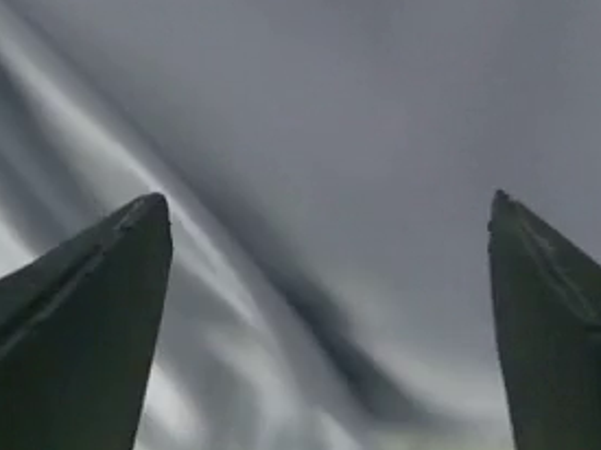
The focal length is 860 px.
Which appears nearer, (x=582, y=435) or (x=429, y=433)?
(x=582, y=435)

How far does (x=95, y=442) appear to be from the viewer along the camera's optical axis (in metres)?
0.116

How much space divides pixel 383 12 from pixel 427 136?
0.046 m

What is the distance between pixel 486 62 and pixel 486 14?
0.052ft

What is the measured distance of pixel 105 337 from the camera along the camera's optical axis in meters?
0.119

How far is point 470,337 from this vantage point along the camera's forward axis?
0.300 metres

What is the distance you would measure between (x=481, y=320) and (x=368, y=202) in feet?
0.185

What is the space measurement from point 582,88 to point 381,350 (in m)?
0.119

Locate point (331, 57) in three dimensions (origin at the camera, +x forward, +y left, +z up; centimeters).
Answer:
(29.8, -1.1, 5.9)

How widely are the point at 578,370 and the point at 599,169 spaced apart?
0.188m

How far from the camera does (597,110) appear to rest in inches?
10.33

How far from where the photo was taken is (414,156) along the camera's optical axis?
0.297 m

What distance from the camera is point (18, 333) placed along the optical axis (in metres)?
0.092

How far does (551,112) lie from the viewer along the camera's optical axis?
0.887 ft

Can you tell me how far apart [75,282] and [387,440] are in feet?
0.777

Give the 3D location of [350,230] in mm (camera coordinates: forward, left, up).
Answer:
(313, -18, -1)

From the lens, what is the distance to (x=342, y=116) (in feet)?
0.990

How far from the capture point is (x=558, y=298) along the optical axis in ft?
0.326

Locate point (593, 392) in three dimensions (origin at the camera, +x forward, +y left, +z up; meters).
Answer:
(0.086, -0.029, -0.016)
